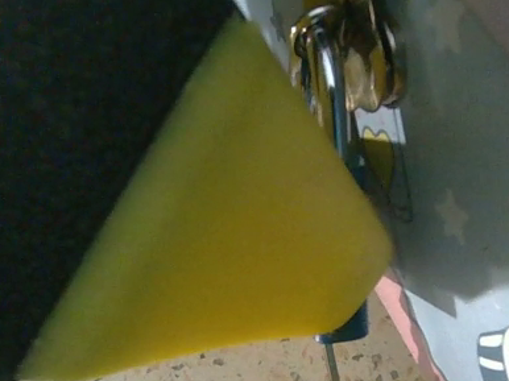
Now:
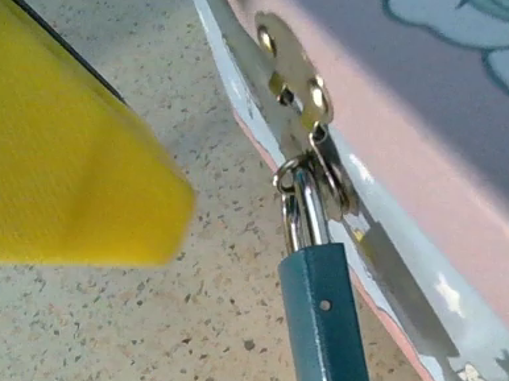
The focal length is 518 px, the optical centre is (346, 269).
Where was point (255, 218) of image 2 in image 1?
hidden
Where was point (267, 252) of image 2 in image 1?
hidden
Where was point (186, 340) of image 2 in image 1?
hidden
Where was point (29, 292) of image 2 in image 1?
hidden
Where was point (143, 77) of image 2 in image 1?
out of view
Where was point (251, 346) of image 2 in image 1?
hidden
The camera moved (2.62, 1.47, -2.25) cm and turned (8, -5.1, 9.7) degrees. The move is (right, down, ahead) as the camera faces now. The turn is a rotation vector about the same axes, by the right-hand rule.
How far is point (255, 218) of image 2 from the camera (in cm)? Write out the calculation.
Match in image 1: hidden, so can't triangulate
Depth by eye ≈ 18.2 cm
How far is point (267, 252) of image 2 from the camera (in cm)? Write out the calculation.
Match in image 1: hidden, so can't triangulate
Depth by eye ≈ 17.4 cm
